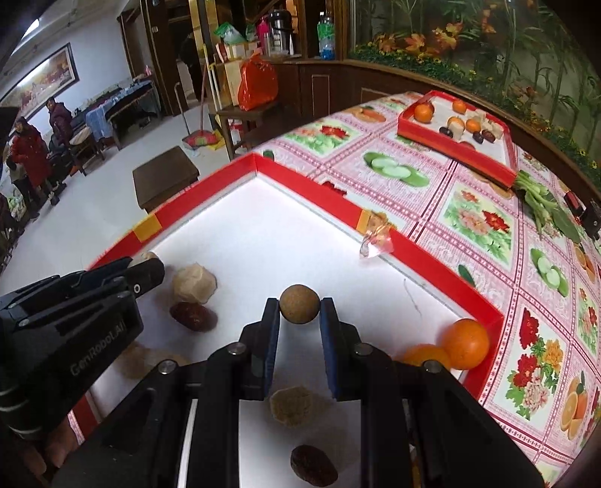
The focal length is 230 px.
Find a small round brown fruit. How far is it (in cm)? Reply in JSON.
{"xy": [299, 302], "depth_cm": 10.8}
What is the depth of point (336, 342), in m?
0.08
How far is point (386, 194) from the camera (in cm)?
20.6
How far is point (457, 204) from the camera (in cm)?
19.5
